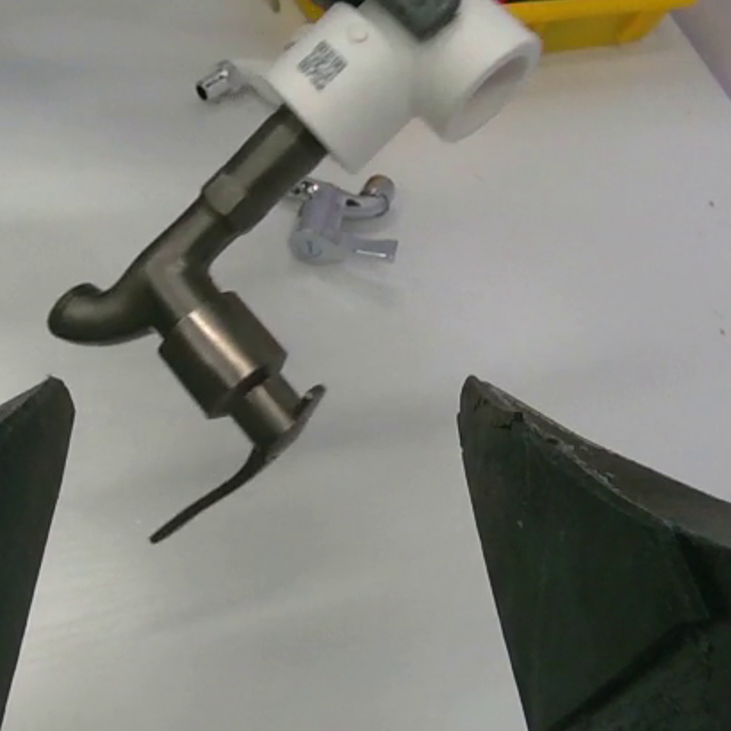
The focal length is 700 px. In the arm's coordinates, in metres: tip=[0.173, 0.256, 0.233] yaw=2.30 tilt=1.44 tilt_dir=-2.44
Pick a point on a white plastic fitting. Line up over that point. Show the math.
White plastic fitting: at (357, 75)
Going straight down, the gripper lands at: (149, 592)
Gap right in the picture ≈ 0.015 m
Gap up in the picture ≈ 0.080 m
Picture right, in the arm's axes = (cos(yaw), sin(yaw)) = (cos(2.30), sin(2.30)) = (-0.666, 0.746)
Picture up, in the arm's axes = (-sin(yaw), cos(yaw)) = (-0.746, -0.666)
Move = gap right × picture right + gap up × picture up = 0.015 × (-0.666, 0.746) + 0.080 × (-0.746, -0.666) = (-0.070, -0.042) m
New position = tip + move = (0.173, 0.256) + (-0.070, -0.042) = (0.103, 0.214) m
Length of the move = √((-0.070)² + (-0.042)²) = 0.082 m
Lined up before the move (within 0.02 m)? 0.082 ≥ 0.02, so no
